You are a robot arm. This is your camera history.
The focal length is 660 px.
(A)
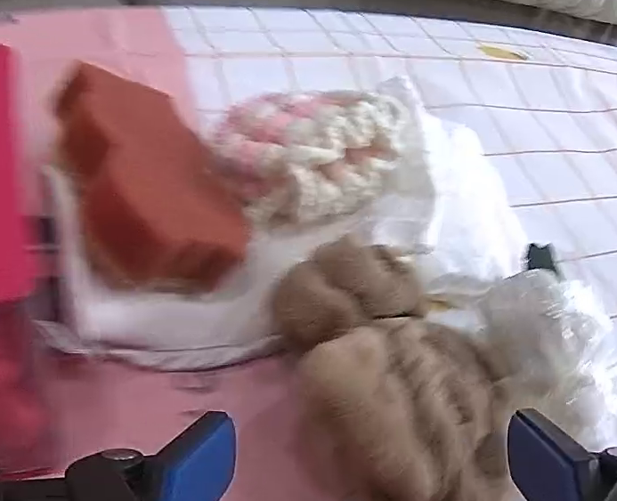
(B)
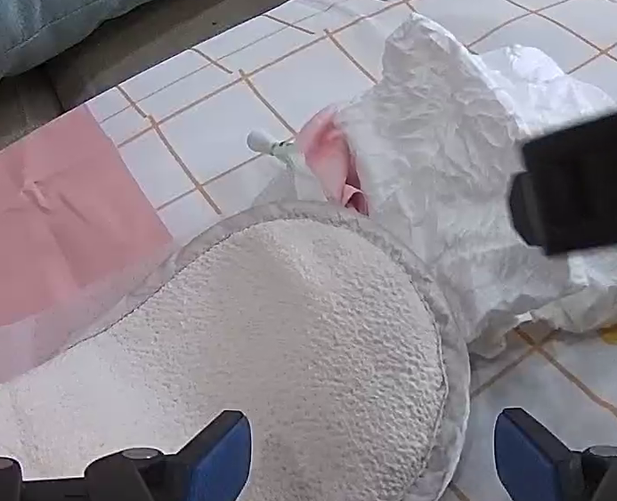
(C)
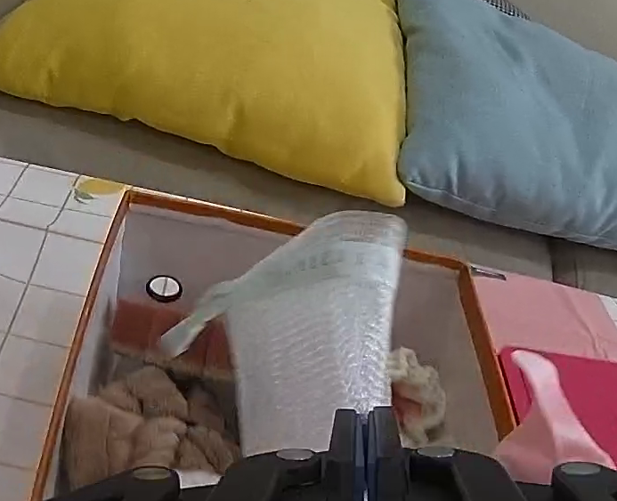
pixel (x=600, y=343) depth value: 54 cm
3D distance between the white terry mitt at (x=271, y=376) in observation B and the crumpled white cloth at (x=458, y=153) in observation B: 9 cm
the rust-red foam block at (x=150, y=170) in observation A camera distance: 27 cm
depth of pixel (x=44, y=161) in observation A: 34 cm
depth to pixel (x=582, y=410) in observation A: 24 cm
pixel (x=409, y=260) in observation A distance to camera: 32 cm
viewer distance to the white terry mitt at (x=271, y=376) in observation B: 18 cm
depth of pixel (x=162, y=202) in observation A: 26 cm
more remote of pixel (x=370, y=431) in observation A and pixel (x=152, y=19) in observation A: pixel (x=152, y=19) in observation A
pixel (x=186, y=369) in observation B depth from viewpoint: 20 cm
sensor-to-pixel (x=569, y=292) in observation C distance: 60 cm
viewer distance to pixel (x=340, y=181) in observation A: 31 cm
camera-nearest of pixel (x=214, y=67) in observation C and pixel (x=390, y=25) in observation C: pixel (x=214, y=67) in observation C
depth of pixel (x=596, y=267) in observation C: 68 cm
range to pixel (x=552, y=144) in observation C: 62 cm
